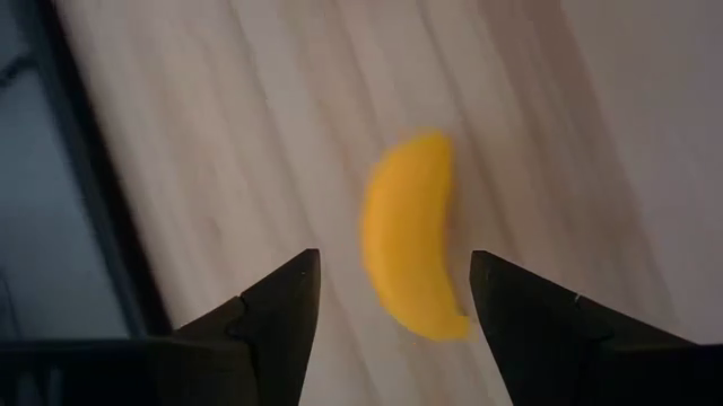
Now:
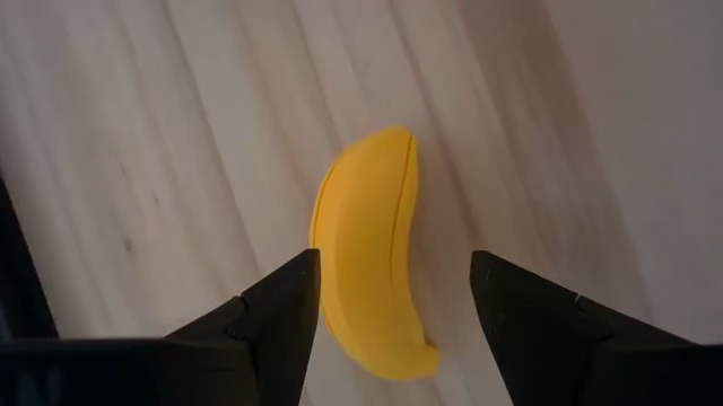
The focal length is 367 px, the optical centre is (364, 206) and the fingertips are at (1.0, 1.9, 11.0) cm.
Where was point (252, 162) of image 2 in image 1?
[312, 160]
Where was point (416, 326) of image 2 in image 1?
[450, 295]
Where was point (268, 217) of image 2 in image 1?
[326, 205]
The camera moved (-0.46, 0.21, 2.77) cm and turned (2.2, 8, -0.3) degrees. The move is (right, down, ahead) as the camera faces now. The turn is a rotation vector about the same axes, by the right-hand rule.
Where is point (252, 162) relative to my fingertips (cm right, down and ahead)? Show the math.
Same point in image 1: (312, 160)
Lens distortion: small
With the camera's turn undone = (312, 160) rotated by (-2.2, -8, 0.3) degrees = (259, 173)
Disparity in y = 173 - 162 = 11 px
Pixels from centre = 173 - 206 = -33 px
Depth = (focal length * move down - pixels from centre * move ahead) / disparity = (367 * 0.21 - (-33) * 2.77) / 11 = (77.07 - (-91.41)) / 11 = 168.48 / 11 = 15.3 cm
Right of the camera = (x - centre x) * depth / focal length = (252 - 364) * 15.3 / 367 = -4.7 cm
Down from the camera = (y - centre y) * depth / focal length = (162 - 206) * 15.3 / 367 = -1.8 cm
Offset = (right, down, depth) - fingertips = (-4.7, -1.8, 15.3) - (1.0, 1.9, 11.0) = (-5.7, -3.7, 4.3) cm
Would the fingertips close on that exact spot? no
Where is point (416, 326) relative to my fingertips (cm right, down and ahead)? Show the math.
Same point in image 1: (450, 295)
Lens distortion: small
With the camera's turn undone = (450, 295) rotated by (-2.2, -8, 0.3) degrees = (397, 308)
Disparity in x = 397 - 416 = -19 px
Pixels from centre = 397 - 364 = 33 px
Depth = (focal length * move right - pixels from centre * move ahead) / disparity = (367 * (-0.46) - 33 * 2.77) / (-19) = (-168.82 - 91.41) / (-19) = -260.23 / (-19) = 13.7 cm
Right of the camera = (x - centre x) * depth / focal length = (416 - 364) * 13.7 / 367 = 1.9 cm
Down from the camera = (y - centre y) * depth / focal length = (326 - 206) * 13.7 / 367 = 4.5 cm
Offset = (right, down, depth) - fingertips = (1.9, 4.5, 13.7) - (1.0, 1.9, 11.0) = (0.9, 2.6, 2.7) cm
Would the fingertips close on that exact spot? no
